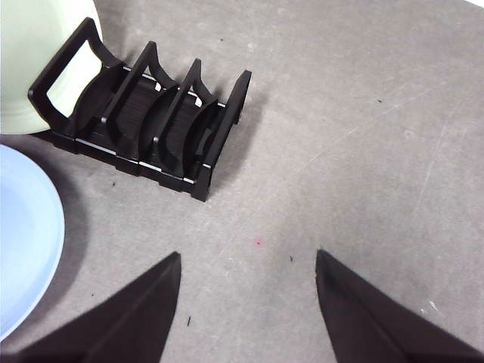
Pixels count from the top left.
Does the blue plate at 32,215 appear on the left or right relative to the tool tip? Relative to my fingers, the blue plate at 32,215 is on my left.
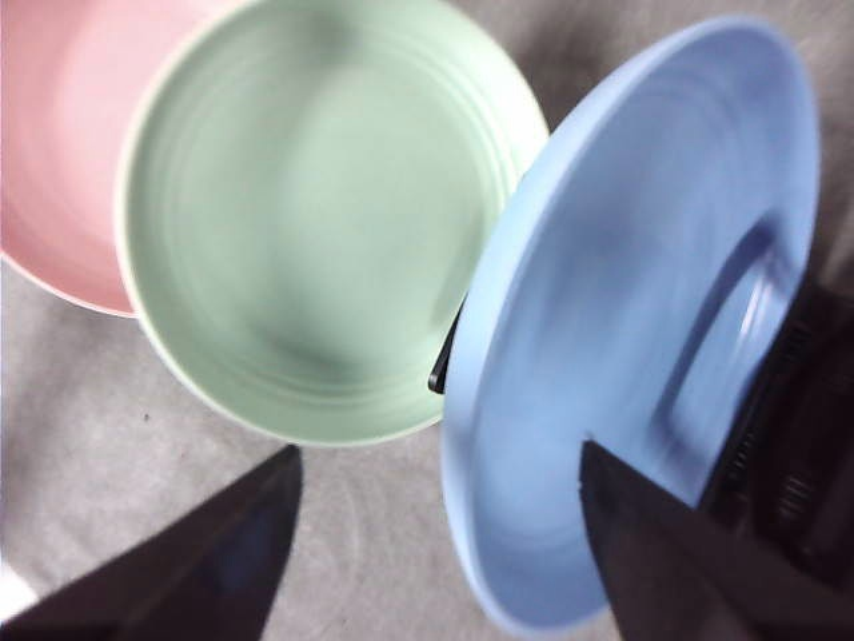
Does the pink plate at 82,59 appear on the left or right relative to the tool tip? Relative to my fingers, the pink plate at 82,59 is on my left.
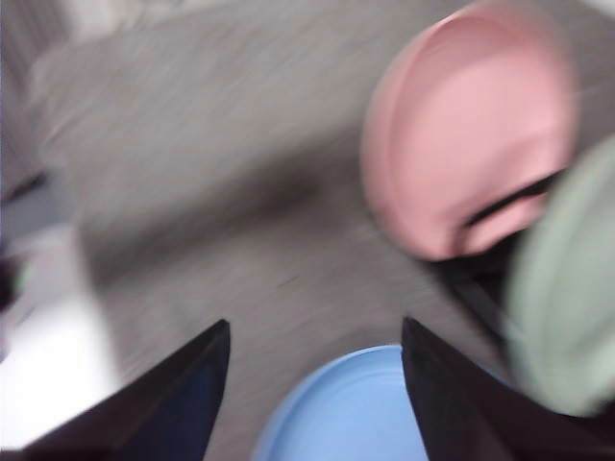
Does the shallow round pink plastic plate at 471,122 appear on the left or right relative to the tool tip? Relative to my fingers, the shallow round pink plastic plate at 471,122 is on my right.
